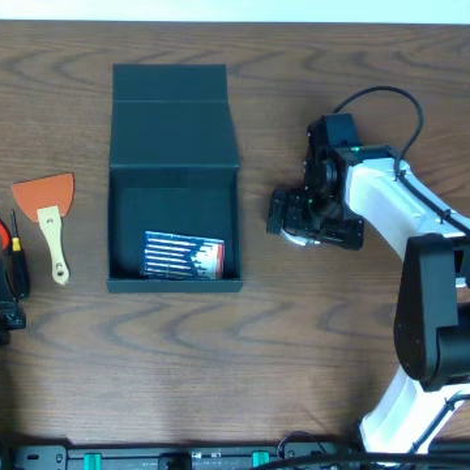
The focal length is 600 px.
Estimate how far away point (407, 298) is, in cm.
51.8
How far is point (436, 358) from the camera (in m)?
0.493
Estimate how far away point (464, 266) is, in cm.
52.7
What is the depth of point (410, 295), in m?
0.512
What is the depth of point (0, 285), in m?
0.711
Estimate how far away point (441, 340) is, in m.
0.494
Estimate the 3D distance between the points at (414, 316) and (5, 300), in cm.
43.6
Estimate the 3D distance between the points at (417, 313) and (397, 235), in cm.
10.1
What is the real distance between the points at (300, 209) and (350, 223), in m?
0.074
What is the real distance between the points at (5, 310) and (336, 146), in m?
0.455
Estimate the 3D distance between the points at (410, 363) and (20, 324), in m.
0.447
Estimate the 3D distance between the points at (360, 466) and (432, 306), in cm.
30.4
